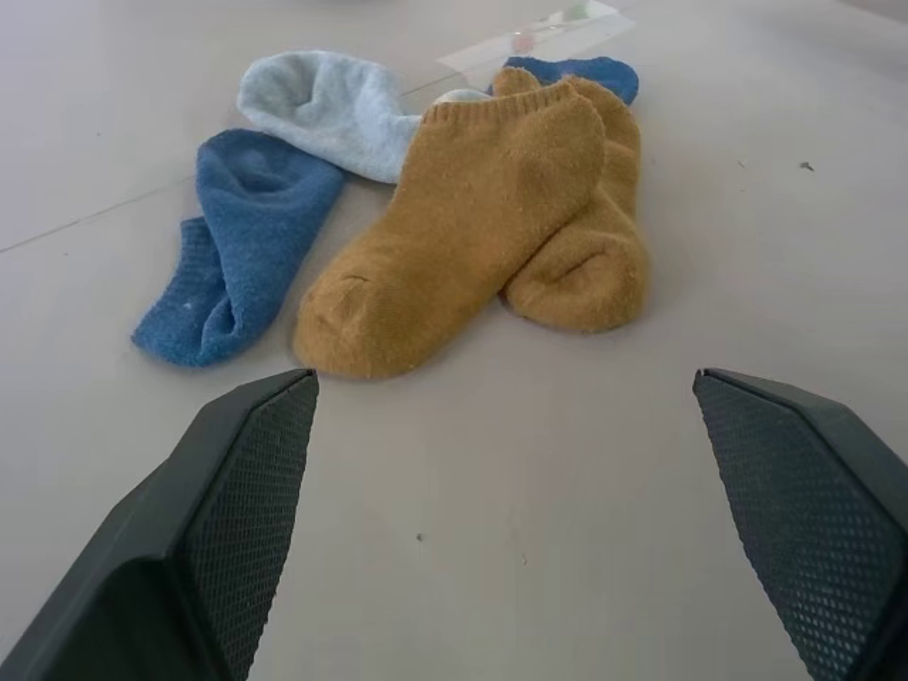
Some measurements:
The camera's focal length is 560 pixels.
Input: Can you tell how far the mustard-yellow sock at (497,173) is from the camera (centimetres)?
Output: 24.7 centimeters
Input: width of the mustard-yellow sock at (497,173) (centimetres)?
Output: 6.7 centimeters
